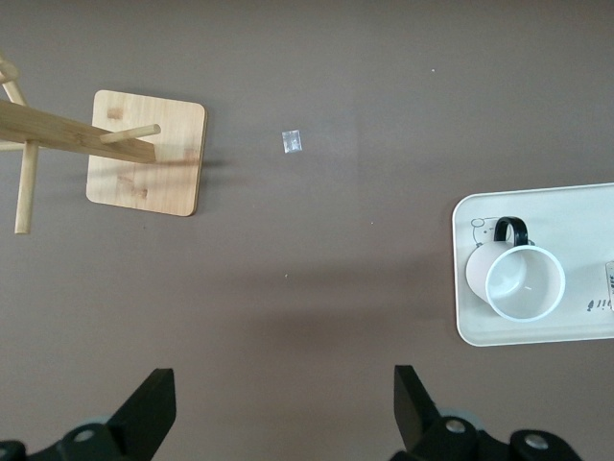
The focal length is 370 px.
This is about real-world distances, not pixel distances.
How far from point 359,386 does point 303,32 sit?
20.34 inches

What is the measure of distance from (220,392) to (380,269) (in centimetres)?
30.7

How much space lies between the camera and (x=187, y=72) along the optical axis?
52.5cm

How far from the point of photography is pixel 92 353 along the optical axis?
571 millimetres

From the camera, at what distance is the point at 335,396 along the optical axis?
559 mm

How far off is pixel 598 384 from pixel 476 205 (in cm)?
32.1

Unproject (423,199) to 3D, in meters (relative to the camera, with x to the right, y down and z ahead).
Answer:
(0.161, -0.050, 0.526)

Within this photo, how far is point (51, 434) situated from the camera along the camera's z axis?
0.585 m

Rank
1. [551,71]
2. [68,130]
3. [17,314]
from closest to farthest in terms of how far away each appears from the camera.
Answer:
[68,130] < [551,71] < [17,314]

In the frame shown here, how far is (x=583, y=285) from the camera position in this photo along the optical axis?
527 mm

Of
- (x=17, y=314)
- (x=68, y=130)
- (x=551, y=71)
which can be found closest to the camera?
(x=68, y=130)

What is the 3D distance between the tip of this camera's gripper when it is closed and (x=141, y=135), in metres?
0.313

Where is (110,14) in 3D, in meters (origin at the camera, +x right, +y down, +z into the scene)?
(-0.283, -0.311, 0.522)

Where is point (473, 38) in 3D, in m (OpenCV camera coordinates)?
(0.223, -0.267, 0.503)

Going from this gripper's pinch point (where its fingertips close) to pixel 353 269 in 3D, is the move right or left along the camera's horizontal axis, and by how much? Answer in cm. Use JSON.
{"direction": "right", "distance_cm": 7.3}

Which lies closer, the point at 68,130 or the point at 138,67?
the point at 68,130

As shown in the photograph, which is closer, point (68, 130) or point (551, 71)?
point (68, 130)

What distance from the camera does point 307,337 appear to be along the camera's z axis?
553 mm

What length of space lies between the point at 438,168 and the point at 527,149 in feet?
0.406

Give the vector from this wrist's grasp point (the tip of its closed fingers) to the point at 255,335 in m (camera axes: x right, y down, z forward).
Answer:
(-0.071, 0.089, 0.392)

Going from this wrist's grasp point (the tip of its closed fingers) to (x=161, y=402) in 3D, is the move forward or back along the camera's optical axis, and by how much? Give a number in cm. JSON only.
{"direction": "back", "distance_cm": 2.7}

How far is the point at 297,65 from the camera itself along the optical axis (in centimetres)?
51.7

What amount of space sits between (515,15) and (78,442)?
2.070 feet

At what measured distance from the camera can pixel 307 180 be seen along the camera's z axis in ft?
1.743

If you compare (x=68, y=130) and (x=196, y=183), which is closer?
(x=68, y=130)

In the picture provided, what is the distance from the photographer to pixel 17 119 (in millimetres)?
284

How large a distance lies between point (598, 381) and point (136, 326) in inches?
27.13
